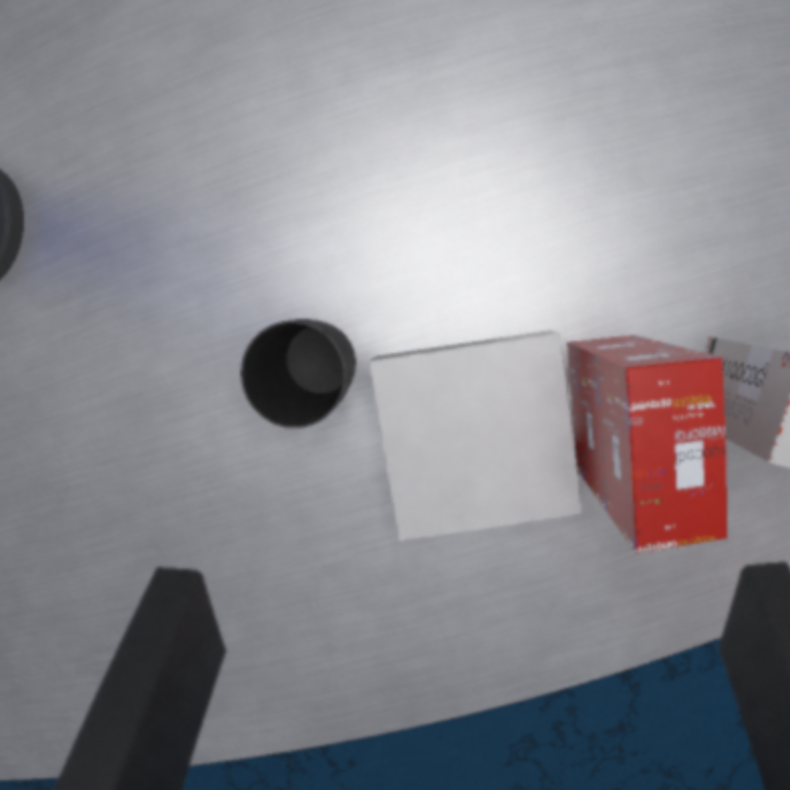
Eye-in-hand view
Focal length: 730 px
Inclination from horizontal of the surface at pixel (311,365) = 0°
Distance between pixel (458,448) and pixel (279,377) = 4.3 in
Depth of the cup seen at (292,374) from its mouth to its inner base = 3.1 in
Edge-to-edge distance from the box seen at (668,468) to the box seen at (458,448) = 0.2 in
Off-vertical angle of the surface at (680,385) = 90°
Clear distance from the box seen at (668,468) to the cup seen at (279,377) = 4.7 in
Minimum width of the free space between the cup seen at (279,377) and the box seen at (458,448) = 0.3 in
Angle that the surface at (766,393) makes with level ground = 90°
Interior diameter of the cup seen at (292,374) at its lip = 2.0 in
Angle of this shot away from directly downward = 9°
